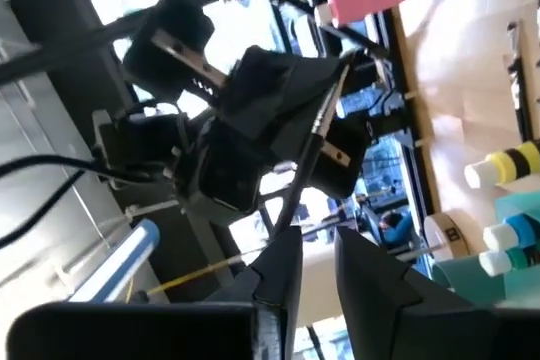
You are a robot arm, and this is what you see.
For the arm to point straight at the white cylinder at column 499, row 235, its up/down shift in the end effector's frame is 10.9 cm down.
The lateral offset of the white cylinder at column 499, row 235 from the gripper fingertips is 21.0 cm right.
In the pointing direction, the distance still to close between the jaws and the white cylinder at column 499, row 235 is 19.8 cm.
